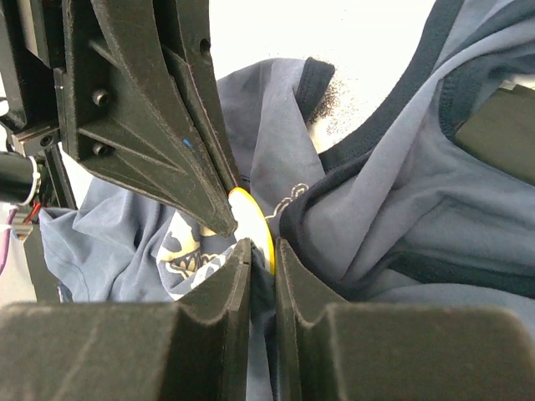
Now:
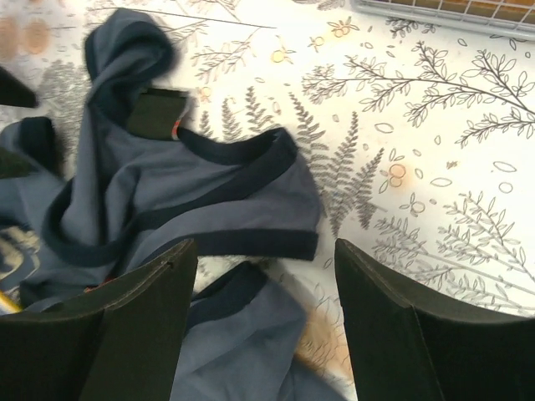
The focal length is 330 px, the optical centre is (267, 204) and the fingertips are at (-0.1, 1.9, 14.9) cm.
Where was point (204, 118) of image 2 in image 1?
out of view
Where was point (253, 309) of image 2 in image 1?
out of view
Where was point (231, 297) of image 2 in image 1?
out of view
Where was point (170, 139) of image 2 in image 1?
[531, 183]
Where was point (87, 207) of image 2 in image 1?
[365, 222]
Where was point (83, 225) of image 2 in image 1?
[344, 240]
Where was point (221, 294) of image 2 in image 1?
out of view
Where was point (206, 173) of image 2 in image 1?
out of view
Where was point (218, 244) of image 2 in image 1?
out of view
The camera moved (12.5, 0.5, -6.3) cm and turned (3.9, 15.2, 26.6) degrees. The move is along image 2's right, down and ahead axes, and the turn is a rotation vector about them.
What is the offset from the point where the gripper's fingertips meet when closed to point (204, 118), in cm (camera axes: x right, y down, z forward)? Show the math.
In image 1: out of view, so can't triangulate
Estimated depth ≈ 23.3 cm
Right of the camera = (x - centre x) · depth / focal length = (204 - 267) · 23.3 / 330 = -4.4 cm
Down from the camera = (y - centre y) · depth / focal length = (118 - 204) · 23.3 / 330 = -6.1 cm
Offset = (right, down, depth) - fingertips = (-4.4, -6.1, 23.3) - (-0.1, 1.9, 14.9) = (-4.3, -8.0, 8.4) cm
Between the fingers? no
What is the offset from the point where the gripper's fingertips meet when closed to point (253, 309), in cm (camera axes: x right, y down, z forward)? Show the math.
In image 1: out of view, so can't triangulate
Estimated depth ≈ 19.7 cm
Right of the camera = (x - centre x) · depth / focal length = (253 - 267) · 19.7 / 330 = -0.8 cm
Down from the camera = (y - centre y) · depth / focal length = (309 - 204) · 19.7 / 330 = 6.3 cm
Offset = (right, down, depth) - fingertips = (-0.8, 6.3, 19.7) - (-0.1, 1.9, 14.9) = (-0.7, 4.4, 4.8) cm
Between the fingers? no
